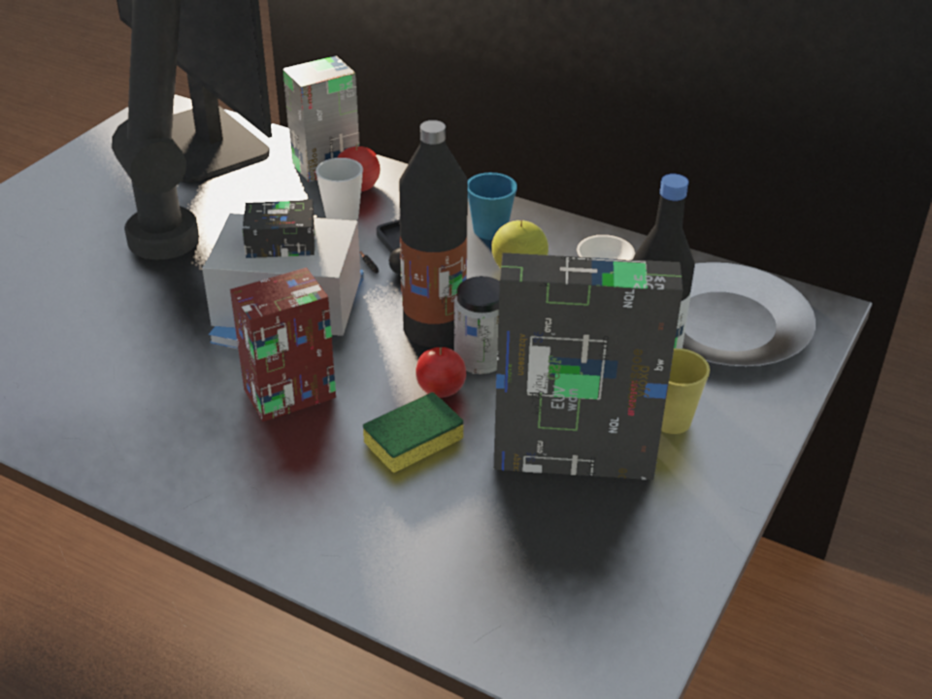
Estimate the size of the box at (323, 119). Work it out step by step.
Actual size ≈ 15.6 cm
Opposite edges: (318, 61), (327, 159)
Size in pixels = √((327 − 318)² + (159 − 61)²) = 98 px
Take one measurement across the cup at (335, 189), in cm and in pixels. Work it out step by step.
Actual size ≈ 6.0 cm
Opposite edges: (320, 189), (360, 189)
Size in pixels = 360 − 320 = 40 px
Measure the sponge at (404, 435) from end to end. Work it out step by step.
Actual size ≈ 11.2 cm
Opposite edges: (372, 451), (453, 411)
Size in pixels = √((453 − 372)² + (451 − 411)²) = 90 px
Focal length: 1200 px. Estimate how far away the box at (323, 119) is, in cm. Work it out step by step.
Depth = focal length × actual size ÷ size in pixels = 1200 × 15.6 ÷ 98 = 191.0 cm
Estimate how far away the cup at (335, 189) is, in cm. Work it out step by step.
Depth = focal length × actual size ÷ size in pixels = 1200 × 6.0 ÷ 40 = 180.0 cm
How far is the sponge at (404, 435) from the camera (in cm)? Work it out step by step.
Depth = focal length × actual size ÷ size in pixels = 1200 × 11.2 ÷ 90 = 149.3 cm
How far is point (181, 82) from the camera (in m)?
4.21
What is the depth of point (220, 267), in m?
1.57
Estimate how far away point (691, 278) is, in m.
1.45
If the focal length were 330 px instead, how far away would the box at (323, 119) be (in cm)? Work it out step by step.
Depth = focal length × actual size ÷ size in pixels = 330 × 15.6 ÷ 98 = 52.5 cm
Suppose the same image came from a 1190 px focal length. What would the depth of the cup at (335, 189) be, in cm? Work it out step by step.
Depth = focal length × actual size ÷ size in pixels = 1190 × 6.0 ÷ 40 = 178.5 cm
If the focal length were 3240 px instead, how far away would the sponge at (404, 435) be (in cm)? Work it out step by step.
Depth = focal length × actual size ÷ size in pixels = 3240 × 11.2 ÷ 90 = 403.2 cm
